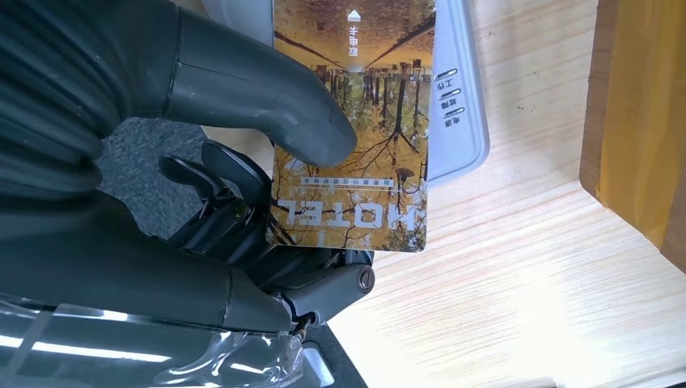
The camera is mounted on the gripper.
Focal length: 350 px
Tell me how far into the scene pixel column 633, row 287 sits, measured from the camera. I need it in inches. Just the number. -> 9.5
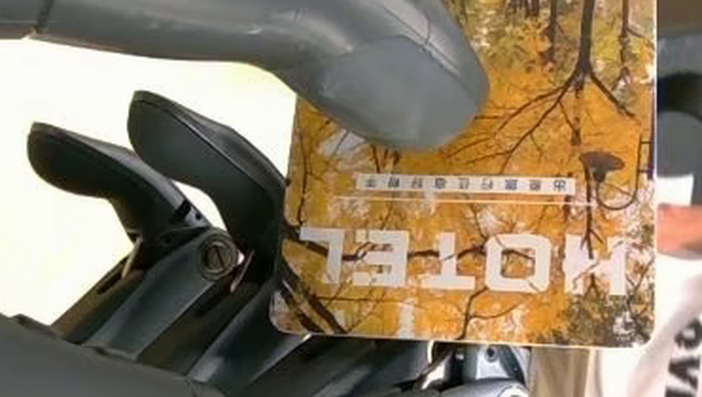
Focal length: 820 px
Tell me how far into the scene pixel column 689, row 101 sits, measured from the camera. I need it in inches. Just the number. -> 36.3
